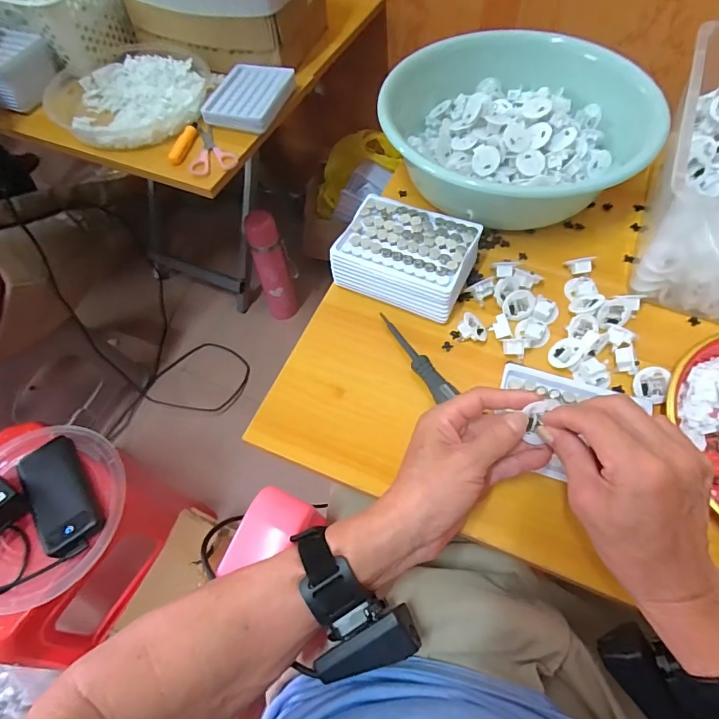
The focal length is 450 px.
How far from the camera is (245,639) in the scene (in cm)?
28.2

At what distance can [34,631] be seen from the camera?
1.708 ft

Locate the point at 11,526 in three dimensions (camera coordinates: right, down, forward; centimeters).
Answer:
(-42.9, 20.5, 55.1)

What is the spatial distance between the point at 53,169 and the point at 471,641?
1401 millimetres

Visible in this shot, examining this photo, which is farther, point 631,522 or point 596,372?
point 596,372

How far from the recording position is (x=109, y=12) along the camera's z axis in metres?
0.623

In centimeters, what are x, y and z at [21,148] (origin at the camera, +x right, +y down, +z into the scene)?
(-82.9, -51.6, 109.7)

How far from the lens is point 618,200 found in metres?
0.516

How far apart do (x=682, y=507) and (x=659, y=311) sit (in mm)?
259

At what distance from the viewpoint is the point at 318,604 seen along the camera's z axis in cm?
29.0

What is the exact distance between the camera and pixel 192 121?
1.960ft

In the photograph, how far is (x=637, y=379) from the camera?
399 mm

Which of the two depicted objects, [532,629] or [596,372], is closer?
[532,629]

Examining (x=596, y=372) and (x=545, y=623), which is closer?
(x=545, y=623)

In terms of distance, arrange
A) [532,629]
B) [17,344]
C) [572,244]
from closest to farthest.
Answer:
[532,629] < [572,244] < [17,344]

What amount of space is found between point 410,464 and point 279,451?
133mm

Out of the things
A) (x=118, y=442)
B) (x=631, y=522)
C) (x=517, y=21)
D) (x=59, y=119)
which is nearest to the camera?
(x=631, y=522)

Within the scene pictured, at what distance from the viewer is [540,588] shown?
0.398m

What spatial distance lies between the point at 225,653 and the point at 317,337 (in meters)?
0.268

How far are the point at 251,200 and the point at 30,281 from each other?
41.4cm

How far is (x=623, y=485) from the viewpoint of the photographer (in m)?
0.264

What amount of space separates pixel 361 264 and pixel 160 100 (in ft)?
1.350

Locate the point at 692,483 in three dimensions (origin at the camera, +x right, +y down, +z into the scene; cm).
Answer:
(19.2, 7.2, 25.8)
